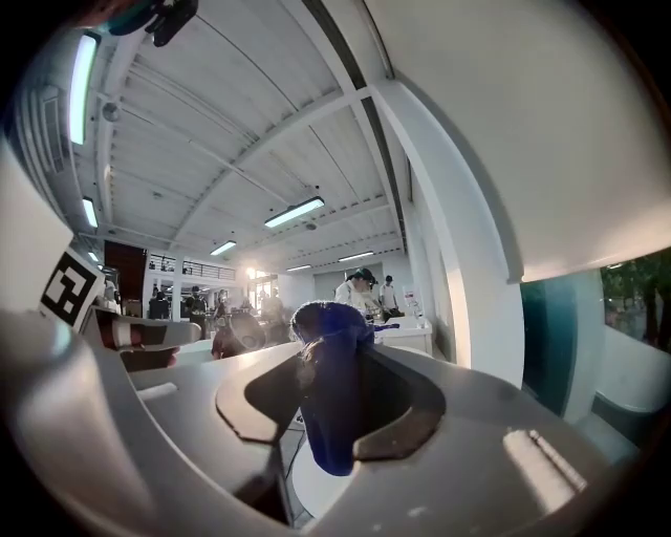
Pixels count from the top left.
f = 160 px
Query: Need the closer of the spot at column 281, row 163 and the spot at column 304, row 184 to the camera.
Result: spot at column 281, row 163
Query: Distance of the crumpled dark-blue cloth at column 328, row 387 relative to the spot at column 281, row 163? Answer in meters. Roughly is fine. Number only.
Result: 2.4
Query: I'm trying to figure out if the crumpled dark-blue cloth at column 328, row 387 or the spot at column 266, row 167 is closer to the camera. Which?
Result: crumpled dark-blue cloth at column 328, row 387
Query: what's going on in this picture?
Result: a fisheye view from a gripper shows something dark blue and crumpled between its jaws, in a big white room with ceiling lights and a few people in the background.
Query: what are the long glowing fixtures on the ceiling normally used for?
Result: lighting up the room
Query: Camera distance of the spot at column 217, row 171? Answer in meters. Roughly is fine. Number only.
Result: 1.7
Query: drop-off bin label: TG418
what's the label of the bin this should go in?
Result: TG418
